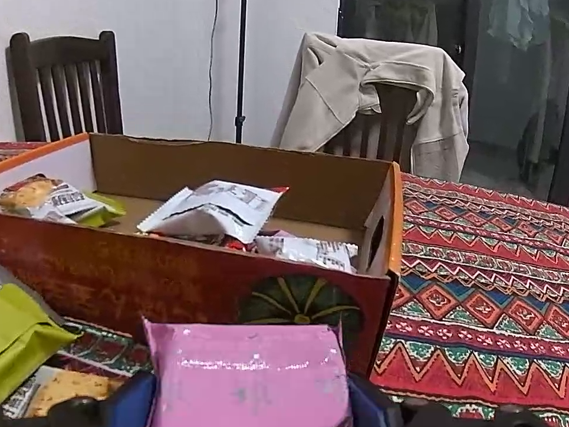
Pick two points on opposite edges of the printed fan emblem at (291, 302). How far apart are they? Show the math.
Actual size ≈ 5.2 cm
Edge pixels: (250, 294), (362, 318)
Size in pixels = sqrt((362 - 250)^2 + (318 - 294)^2) = 115 px
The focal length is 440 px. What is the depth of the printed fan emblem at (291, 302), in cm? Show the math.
Distance from the camera = focal length * actual size / size in pixels = 440 * 5.2 / 115 = 19.9 cm
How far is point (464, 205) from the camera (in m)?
0.502
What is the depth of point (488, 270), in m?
0.345
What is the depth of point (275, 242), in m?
0.235
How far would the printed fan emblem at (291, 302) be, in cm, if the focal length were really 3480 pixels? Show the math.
Distance from the camera = focal length * actual size / size in pixels = 3480 * 5.2 / 115 = 157.4 cm
